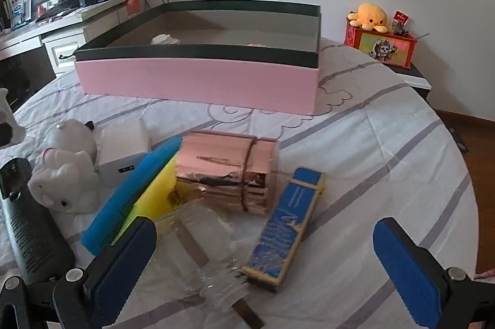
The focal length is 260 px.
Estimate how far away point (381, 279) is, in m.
0.116
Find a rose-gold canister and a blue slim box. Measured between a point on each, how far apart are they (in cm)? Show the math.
Rose-gold canister: pixel (233, 170), depth ~ 13.1 cm
Blue slim box: pixel (268, 263), depth ~ 11.5 cm
Gap in the image plane ~ 4.7 cm
Depth gap = 13.1 - 11.5 = 1.6 cm
Straight-line distance = sqrt(gap in the image plane**2 + depth gap**2) = sqrt(4.7**2 + 1.6**2) = 5.0 cm
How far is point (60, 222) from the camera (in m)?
0.136
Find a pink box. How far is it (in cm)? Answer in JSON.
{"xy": [252, 54], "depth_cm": 20.6}
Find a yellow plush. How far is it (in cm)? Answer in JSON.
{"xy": [369, 16], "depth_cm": 99.2}
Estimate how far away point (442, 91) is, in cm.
135.3
